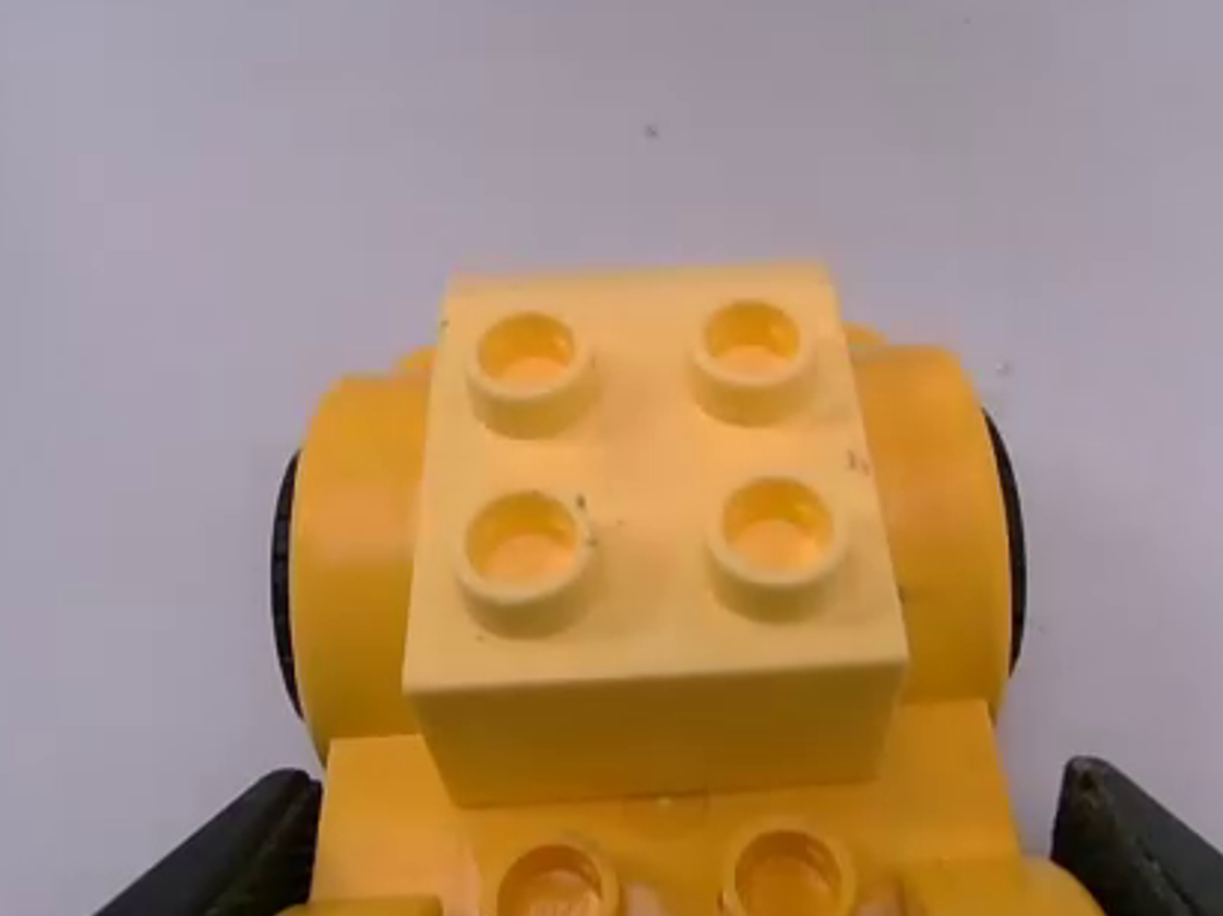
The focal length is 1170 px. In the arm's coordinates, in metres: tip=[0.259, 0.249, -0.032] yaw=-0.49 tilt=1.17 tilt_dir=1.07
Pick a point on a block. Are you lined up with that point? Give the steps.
Block: at (659, 608)
Going straight down, the gripper lands at: (687, 834)
Gap right in the image ≈ -0.003 m
Gap up in the image ≈ 0.003 m
Image right, in the arm's axes = (cos(yaw), sin(yaw)) = (cos(-0.49), sin(-0.49)) = (0.882, -0.471)
Image up, in the arm's axes = (-sin(yaw), cos(yaw)) = (0.471, 0.882)
Move = gap right * image right + gap up * image up = -0.003 * (0.882, -0.471) + 0.003 * (0.471, 0.882) = (-0.001, 0.004) m
Goal = tip + move = (0.259, 0.249) + (-0.001, 0.004) = (0.258, 0.253) m
Distance to move = sqrt((-0.001)^2 + 0.004^2) = 0.004 m
Lined up (within 0.02 m)? 0.004 < 0.02, so yes
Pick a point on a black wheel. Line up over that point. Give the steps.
Black wheel: at (281, 518)
Going straight down, the gripper lands at: (687, 834)
Gap right in the image ≈ -0.034 m
Gap up in the image ≈ 0.021 m
Image right, in the arm's axes = (cos(yaw), sin(yaw)) = (cos(-0.49), sin(-0.49)) = (0.882, -0.471)
Image up, in the arm's axes = (-sin(yaw), cos(yaw)) = (0.471, 0.882)
Move = gap right * image right + gap up * image up = -0.034 * (0.882, -0.471) + 0.021 * (0.471, 0.882) = (-0.020, 0.035) m
Goal = tip + move = (0.259, 0.249) + (-0.020, 0.035) = (0.239, 0.284) m
Distance to move = sqrt((-0.020)^2 + 0.035^2) = 0.040 m
Lined up to begin with (within 0.02 m)? 0.040 >= 0.02, so no
